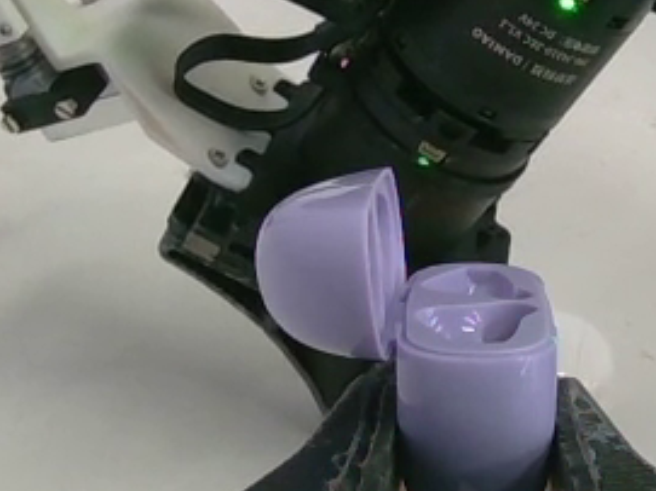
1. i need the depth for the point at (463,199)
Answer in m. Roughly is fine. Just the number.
0.26
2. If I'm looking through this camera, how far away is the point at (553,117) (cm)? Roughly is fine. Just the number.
24
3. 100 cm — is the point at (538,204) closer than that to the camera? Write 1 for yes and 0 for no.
1
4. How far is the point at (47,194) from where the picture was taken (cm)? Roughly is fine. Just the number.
44
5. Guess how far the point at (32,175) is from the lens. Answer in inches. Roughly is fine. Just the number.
17
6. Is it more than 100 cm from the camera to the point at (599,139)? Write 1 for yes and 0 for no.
0
